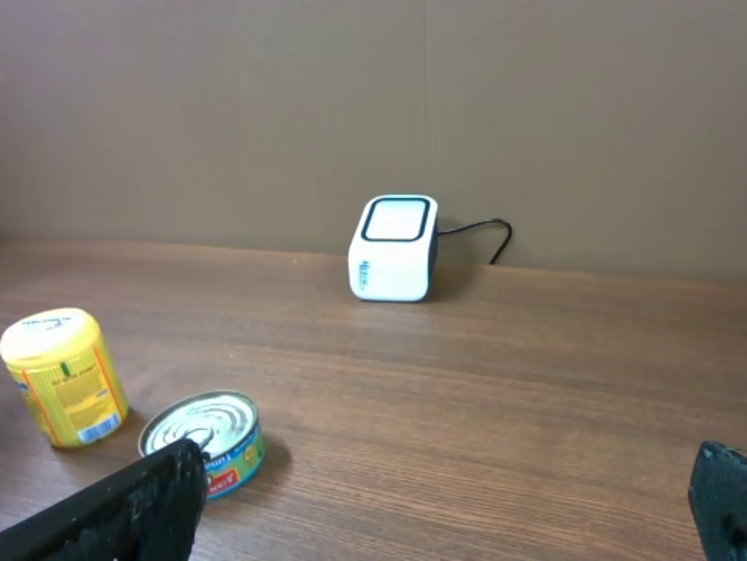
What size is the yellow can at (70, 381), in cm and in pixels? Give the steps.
True size ≈ 10.1 cm
Opposite edges: (37, 313), (99, 439)
Size in pixels = √((99 - 37)² + (439 - 313)²) = 140 px
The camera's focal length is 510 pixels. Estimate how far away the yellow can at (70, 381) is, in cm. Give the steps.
Distance = focal length × true size / size in pixels = 510 × 10.1 / 140 = 36.8 cm
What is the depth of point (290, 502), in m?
0.32
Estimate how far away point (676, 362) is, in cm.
43.8
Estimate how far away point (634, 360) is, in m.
0.44
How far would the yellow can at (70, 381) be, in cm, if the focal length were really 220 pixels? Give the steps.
Distance = focal length × true size / size in pixels = 220 × 10.1 / 140 = 15.9 cm
